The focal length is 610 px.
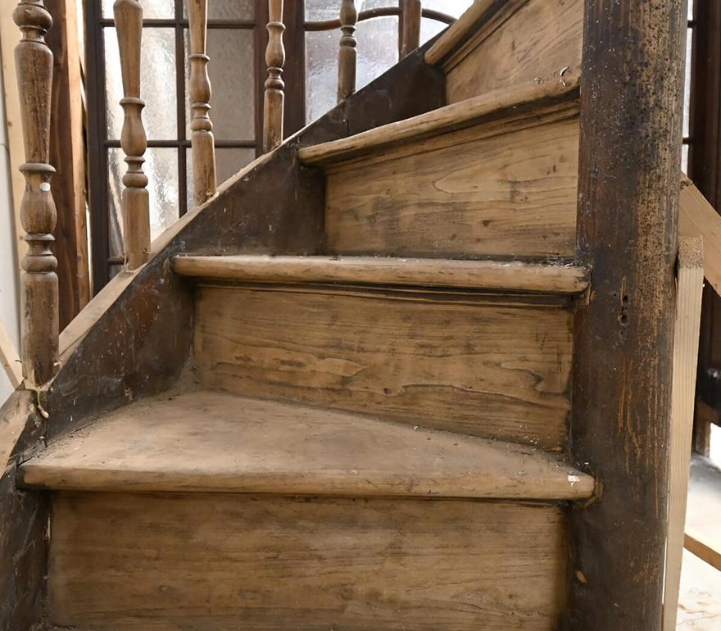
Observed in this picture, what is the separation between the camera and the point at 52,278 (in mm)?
816

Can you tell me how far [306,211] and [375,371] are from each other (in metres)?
0.52

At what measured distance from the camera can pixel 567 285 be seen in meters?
0.73

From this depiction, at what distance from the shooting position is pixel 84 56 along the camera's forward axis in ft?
8.04

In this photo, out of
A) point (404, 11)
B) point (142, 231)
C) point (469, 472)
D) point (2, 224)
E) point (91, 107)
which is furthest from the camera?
point (91, 107)

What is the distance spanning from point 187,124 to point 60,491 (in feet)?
6.43

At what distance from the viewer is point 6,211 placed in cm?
202

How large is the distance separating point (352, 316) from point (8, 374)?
45.7 inches

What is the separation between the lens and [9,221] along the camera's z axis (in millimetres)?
2045

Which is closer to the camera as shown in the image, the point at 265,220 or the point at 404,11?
the point at 265,220

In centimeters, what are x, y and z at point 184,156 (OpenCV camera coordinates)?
(-71, -64, 246)

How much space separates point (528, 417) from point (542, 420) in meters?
0.02

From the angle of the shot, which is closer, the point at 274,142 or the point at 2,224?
the point at 274,142

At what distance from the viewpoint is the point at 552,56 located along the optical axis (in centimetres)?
95

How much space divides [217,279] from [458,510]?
55 cm

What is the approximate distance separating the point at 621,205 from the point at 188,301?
72 centimetres

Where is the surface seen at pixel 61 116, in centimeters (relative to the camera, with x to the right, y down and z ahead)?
(-115, -77, 237)

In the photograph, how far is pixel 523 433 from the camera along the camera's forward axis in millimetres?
800

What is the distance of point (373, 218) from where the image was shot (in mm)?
1191

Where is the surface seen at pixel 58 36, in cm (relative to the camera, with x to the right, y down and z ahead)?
(-115, -106, 233)

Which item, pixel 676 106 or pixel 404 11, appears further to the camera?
pixel 404 11

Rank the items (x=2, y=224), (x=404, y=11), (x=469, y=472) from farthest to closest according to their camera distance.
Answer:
(x=2, y=224) → (x=404, y=11) → (x=469, y=472)

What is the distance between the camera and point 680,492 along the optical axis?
0.79 metres
